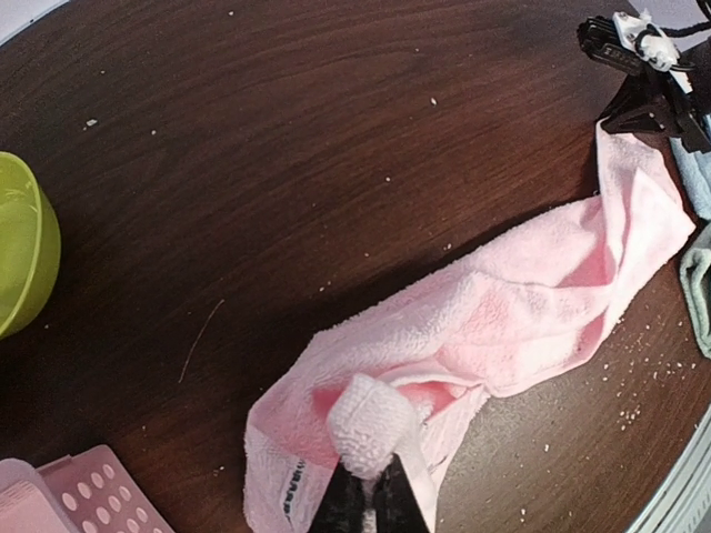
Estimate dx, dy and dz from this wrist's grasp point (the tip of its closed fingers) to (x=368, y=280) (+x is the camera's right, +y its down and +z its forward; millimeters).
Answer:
(1, -51, 129)

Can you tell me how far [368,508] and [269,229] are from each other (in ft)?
0.564

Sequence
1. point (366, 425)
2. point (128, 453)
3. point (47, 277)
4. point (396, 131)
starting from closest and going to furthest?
point (366, 425) < point (47, 277) < point (128, 453) < point (396, 131)

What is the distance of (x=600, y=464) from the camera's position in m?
0.236

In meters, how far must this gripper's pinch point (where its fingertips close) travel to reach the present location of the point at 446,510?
0.159

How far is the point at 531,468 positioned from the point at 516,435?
3.1 cm

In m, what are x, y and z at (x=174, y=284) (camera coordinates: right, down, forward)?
(-0.110, 0.004, 0.198)

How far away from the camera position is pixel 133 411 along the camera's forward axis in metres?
0.180

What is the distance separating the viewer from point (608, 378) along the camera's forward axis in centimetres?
24.9

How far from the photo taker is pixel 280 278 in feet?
0.695

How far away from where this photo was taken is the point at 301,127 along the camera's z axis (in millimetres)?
230

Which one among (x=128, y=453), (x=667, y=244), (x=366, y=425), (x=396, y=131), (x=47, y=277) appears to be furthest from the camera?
(x=667, y=244)

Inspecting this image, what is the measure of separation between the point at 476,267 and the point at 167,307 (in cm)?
18.4

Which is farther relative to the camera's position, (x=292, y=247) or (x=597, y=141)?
(x=597, y=141)

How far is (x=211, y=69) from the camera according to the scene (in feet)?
0.737

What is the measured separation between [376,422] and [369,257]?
0.149 m

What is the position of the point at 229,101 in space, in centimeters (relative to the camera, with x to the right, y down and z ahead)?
(-9.2, -11.9, 22.3)

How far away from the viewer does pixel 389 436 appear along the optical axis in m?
0.082

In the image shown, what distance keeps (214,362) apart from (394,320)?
104 mm

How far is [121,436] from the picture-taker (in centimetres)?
17.5

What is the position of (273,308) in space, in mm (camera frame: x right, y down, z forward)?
(-52, 17, 208)

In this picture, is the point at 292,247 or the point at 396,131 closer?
the point at 292,247

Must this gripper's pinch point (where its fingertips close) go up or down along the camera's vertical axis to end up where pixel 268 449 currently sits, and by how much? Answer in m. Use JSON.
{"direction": "down", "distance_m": 0.019}

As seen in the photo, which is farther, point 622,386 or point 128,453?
point 622,386

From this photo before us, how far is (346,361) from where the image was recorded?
6.38 inches

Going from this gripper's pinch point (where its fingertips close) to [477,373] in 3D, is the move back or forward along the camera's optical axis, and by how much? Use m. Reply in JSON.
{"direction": "forward", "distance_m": 0.117}

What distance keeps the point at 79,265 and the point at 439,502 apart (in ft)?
0.892
